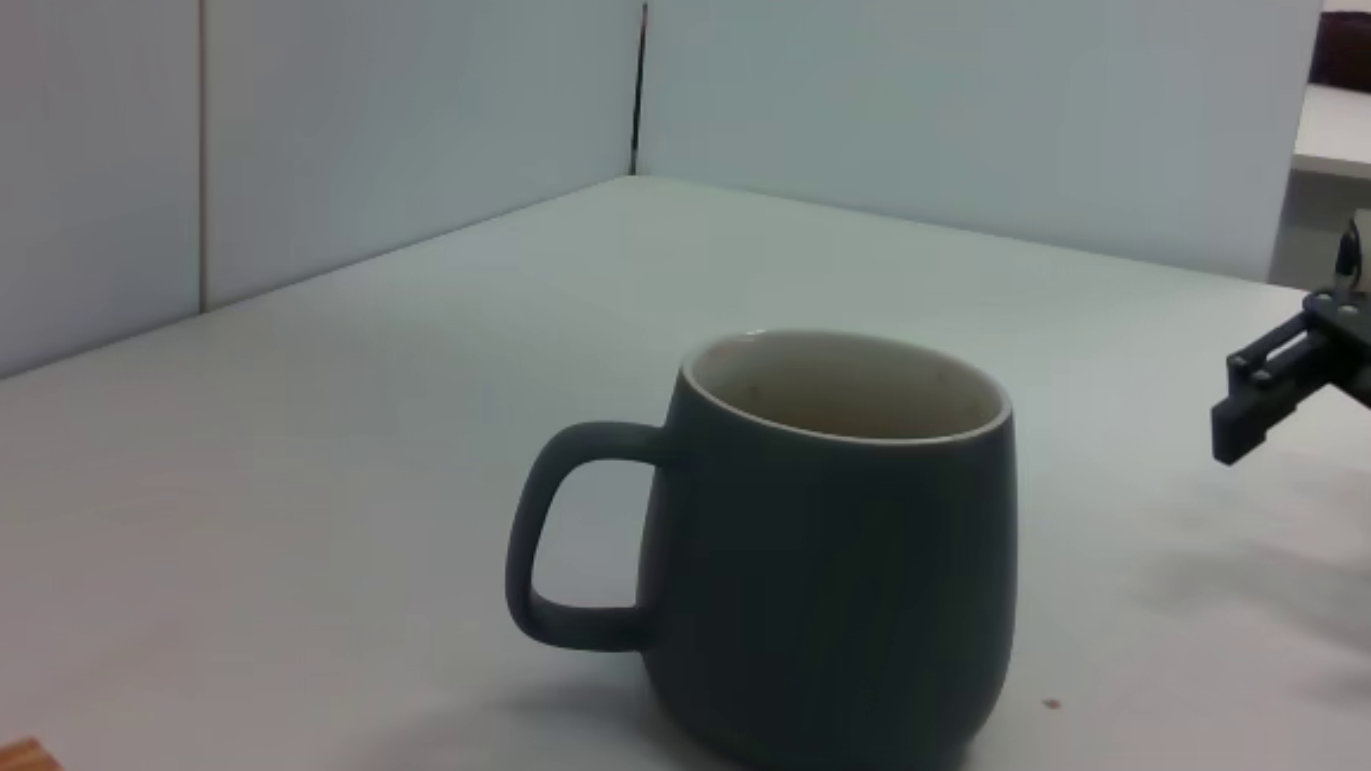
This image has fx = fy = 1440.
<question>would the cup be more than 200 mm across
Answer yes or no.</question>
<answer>No.</answer>
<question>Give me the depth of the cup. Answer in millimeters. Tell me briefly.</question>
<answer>Depth: 322 mm.</answer>
